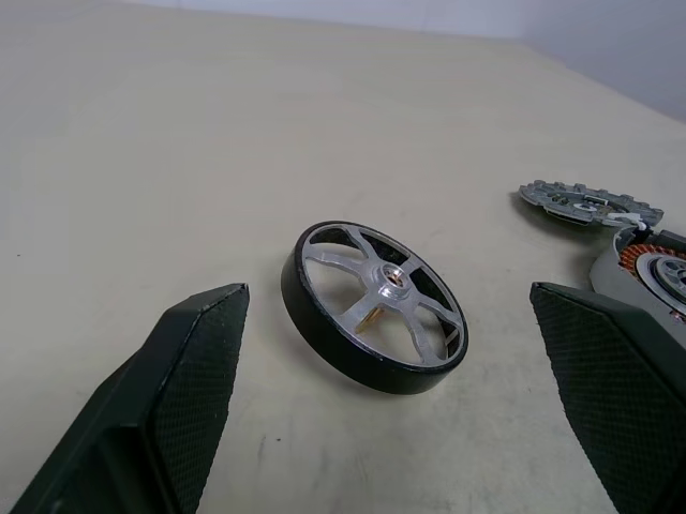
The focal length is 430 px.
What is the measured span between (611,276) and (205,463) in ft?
0.74

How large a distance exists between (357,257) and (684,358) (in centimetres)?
14.7

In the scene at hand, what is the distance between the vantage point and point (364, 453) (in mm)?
143

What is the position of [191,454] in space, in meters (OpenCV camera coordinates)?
(-0.025, 0.032, 0.068)

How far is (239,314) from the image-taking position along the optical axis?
9.8 centimetres

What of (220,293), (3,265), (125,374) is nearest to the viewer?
(125,374)

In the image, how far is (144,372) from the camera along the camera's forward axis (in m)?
0.06

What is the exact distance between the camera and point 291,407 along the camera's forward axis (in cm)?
14.9

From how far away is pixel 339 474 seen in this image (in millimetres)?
135

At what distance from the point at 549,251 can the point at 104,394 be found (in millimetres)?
261

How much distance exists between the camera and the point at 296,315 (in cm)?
14.5

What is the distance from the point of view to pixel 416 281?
196mm

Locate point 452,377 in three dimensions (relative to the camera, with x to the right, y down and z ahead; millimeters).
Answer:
(46, 49, 176)

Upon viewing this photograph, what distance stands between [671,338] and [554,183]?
275mm

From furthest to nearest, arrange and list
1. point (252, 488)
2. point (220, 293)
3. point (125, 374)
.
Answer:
point (252, 488) > point (220, 293) > point (125, 374)

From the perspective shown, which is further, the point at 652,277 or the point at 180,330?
the point at 652,277

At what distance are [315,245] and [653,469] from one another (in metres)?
0.13

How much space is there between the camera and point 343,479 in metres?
0.14

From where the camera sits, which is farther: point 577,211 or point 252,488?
point 577,211

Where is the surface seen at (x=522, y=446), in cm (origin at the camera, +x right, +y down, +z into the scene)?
(6.7, 7.0, 15.6)

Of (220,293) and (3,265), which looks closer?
(220,293)

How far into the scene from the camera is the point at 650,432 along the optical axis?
64 mm

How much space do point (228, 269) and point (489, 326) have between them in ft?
0.41
